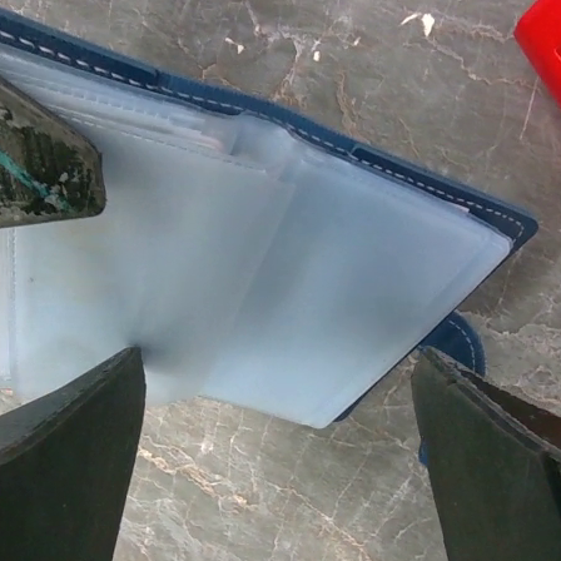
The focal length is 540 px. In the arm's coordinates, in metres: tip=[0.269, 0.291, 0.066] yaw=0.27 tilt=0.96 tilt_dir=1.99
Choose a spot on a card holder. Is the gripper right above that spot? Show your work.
Card holder: pixel (281, 252)
Going straight down, the gripper lands at: (279, 357)
Gap right in the image ≈ 0.005 m
Gap up in the image ≈ 0.027 m
Image right, in the arm's axes = (cos(yaw), sin(yaw)) = (cos(0.27), sin(0.27)) = (0.964, 0.267)
Image up, in the arm's axes = (-sin(yaw), cos(yaw)) = (-0.267, 0.964)
Move = gap right × image right + gap up × image up = 0.005 × (0.964, 0.267) + 0.027 × (-0.267, 0.964) = (-0.002, 0.027) m
Target = tip + move = (0.269, 0.291) + (-0.002, 0.027) = (0.267, 0.318) m
Length of the move = √((-0.002)² + 0.027²) = 0.027 m
Lined up (within 0.02 m)? 0.027 ≥ 0.02, so no
